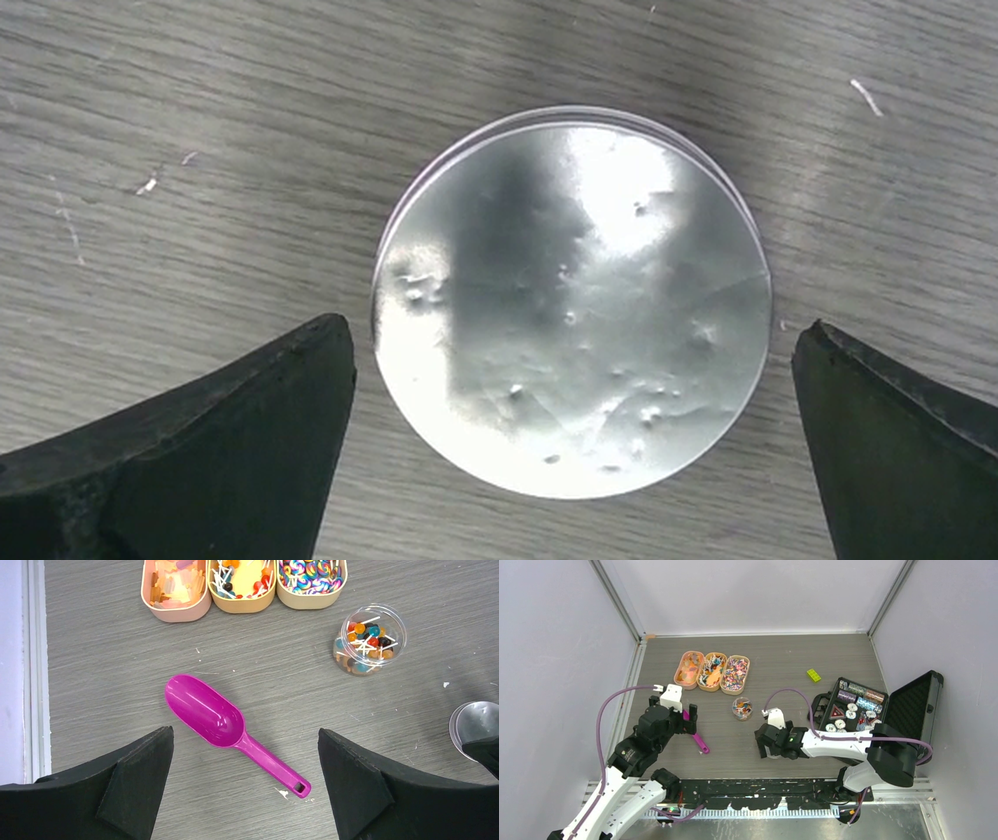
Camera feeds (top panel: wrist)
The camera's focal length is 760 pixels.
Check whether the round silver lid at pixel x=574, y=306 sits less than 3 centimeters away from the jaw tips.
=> yes
